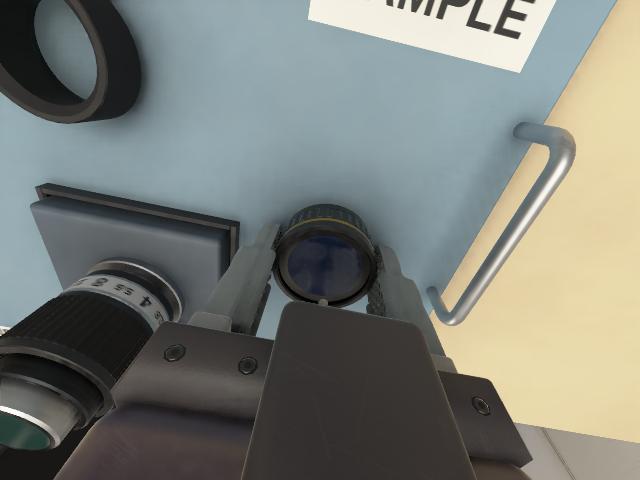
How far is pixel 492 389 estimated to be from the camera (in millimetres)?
72

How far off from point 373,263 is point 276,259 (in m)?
0.052

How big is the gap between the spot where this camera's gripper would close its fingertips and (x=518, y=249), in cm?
13.7

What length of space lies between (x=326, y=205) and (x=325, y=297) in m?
0.056

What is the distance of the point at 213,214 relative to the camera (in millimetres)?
163

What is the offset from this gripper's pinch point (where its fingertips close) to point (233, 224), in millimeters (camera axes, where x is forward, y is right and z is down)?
(2, -57, -18)

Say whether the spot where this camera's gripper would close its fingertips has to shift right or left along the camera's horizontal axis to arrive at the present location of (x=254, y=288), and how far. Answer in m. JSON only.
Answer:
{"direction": "left", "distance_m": 0.029}

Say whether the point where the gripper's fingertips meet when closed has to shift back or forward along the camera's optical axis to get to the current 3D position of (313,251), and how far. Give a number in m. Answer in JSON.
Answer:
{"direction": "back", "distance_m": 0.019}

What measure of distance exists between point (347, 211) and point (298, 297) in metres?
0.059

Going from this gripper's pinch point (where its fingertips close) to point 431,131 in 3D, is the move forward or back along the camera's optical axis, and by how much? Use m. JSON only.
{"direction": "back", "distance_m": 0.025}

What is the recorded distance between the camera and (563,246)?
17.6 cm

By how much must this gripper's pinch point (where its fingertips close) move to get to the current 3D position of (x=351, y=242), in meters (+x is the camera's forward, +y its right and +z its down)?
(-0.023, 0.013, -0.007)

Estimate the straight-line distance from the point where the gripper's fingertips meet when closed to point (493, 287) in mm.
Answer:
139

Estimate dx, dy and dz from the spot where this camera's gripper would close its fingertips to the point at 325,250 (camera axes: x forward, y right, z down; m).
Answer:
(-0.020, 0.000, -0.003)

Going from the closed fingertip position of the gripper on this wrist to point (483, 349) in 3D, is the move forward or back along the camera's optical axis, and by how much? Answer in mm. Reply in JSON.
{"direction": "forward", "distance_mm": 74}

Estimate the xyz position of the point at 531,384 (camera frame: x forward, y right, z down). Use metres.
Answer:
(0.254, 0.210, 0.144)

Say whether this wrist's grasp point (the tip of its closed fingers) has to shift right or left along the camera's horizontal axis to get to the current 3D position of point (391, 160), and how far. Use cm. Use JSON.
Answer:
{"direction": "right", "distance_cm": 3.6}

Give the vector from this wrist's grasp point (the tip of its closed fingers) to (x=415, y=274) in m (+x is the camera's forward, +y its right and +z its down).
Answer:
(0.021, 0.064, 0.016)

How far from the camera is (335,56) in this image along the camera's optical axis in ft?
0.391

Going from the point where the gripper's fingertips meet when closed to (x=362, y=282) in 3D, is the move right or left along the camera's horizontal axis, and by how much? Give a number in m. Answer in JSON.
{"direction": "right", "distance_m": 0.021}
